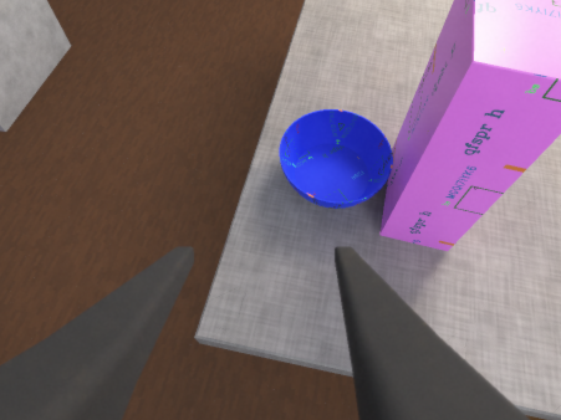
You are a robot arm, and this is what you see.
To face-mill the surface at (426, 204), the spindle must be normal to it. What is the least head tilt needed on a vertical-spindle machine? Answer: About 90°.
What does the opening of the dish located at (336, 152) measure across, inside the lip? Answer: About 10.5 centimeters.
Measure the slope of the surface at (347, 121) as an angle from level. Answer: About 74°.
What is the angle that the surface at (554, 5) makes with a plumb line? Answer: About 90°.
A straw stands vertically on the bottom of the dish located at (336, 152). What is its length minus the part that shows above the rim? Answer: About 3.7 centimeters.
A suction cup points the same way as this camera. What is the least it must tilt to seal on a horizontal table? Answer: About 27°.
